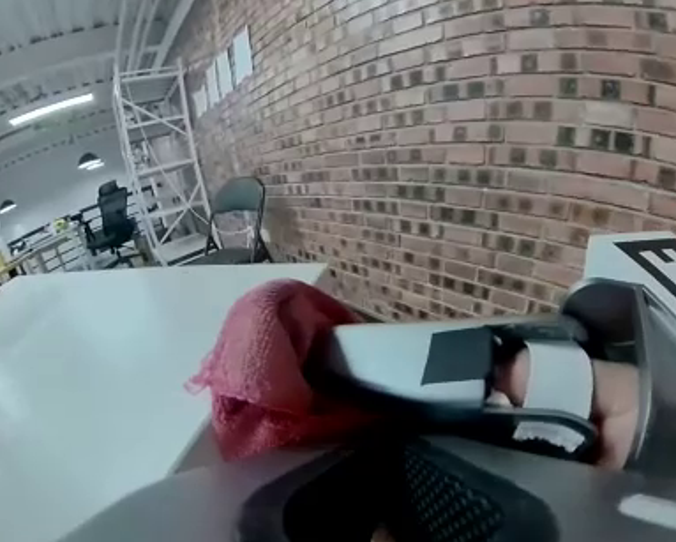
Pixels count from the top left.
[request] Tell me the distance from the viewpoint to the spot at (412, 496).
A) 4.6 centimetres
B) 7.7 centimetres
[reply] B
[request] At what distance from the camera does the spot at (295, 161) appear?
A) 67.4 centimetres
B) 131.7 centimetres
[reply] B
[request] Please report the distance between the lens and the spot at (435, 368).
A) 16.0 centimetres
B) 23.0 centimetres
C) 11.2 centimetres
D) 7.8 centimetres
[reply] D
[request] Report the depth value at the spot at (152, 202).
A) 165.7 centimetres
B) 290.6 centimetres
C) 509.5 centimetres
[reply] B
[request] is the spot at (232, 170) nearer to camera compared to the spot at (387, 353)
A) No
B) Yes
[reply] A
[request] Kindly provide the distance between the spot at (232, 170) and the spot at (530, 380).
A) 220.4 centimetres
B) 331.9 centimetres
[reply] A
